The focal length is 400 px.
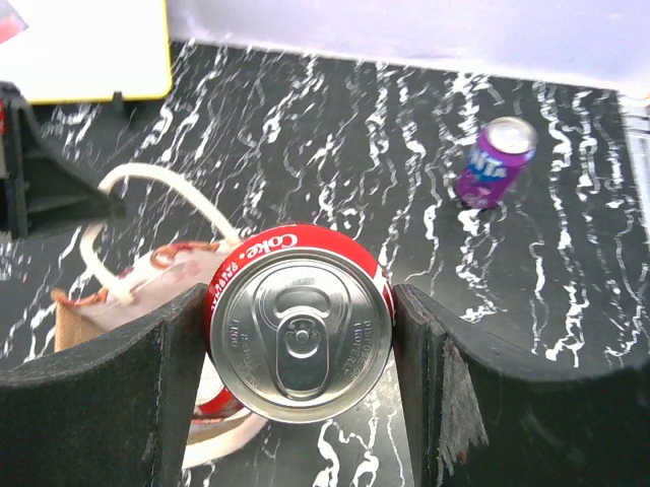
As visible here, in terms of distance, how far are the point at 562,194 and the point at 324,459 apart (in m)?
0.465

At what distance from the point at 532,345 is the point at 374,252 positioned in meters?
0.215

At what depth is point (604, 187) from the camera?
1.831 ft

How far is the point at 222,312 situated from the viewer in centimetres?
12.8

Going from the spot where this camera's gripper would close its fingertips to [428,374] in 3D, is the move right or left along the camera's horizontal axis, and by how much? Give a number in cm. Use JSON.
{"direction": "right", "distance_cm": 1.7}

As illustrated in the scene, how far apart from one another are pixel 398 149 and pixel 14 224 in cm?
47.0

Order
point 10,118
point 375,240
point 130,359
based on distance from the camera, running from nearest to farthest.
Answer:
point 130,359 → point 10,118 → point 375,240

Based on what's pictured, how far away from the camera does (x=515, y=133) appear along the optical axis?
454mm

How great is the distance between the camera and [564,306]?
1.576 feet

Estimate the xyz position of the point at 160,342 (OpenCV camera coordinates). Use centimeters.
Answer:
(-4.4, 2.5, 10.6)

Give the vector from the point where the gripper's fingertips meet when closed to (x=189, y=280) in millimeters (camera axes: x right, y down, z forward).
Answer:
(-128, 16, 247)

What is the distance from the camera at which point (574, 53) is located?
2.019 feet

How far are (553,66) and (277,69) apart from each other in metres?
0.450

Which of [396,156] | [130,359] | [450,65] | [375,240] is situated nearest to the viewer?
[130,359]

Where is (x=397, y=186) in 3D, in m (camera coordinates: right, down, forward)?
(0.101, -0.086, 0.560)

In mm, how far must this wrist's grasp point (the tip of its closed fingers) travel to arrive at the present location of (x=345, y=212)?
398

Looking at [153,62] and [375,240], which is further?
[153,62]

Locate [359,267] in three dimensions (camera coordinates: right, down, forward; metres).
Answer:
(0.011, 0.006, 0.129)

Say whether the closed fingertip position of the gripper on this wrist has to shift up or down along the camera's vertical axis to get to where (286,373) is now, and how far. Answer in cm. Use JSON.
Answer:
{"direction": "down", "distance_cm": 2.3}

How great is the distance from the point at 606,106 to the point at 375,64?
375mm

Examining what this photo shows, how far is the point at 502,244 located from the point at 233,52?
540 mm

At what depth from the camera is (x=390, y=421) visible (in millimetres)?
43

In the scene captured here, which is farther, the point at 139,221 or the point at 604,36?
the point at 604,36

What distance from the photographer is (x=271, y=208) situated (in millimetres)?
544

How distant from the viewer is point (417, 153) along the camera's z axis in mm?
585

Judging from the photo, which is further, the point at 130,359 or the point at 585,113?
the point at 585,113

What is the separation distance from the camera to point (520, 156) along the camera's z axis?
446 mm
